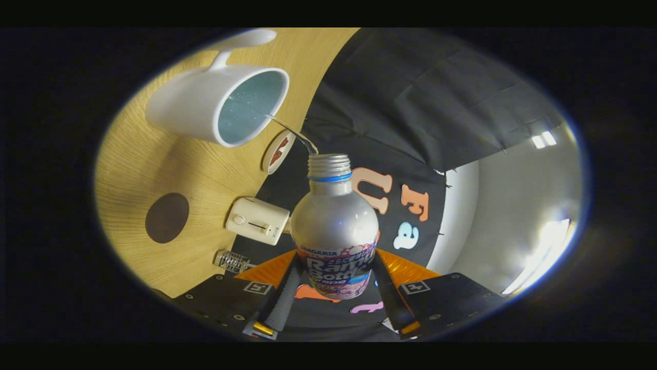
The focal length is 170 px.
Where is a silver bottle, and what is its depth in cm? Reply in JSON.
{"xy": [334, 226], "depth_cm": 9.8}
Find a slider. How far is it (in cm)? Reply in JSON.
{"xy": [265, 228], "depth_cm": 43.5}
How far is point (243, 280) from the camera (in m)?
0.08
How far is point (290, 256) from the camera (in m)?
0.13
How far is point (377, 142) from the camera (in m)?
0.86
